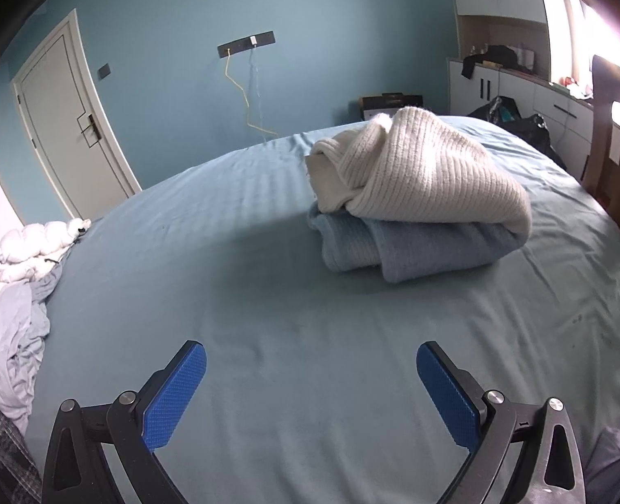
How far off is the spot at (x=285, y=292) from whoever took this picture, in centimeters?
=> It's roughly 33.3 cm from the lens.
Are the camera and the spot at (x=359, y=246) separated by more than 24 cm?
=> yes
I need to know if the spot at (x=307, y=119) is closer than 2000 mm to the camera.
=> yes
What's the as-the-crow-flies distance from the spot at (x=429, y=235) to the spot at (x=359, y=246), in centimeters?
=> It comes to 9.5 cm.
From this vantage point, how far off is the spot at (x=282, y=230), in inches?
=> The camera is 17.1 in from the spot at (x=282, y=230).
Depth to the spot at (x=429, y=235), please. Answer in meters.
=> Depth: 0.303 m.
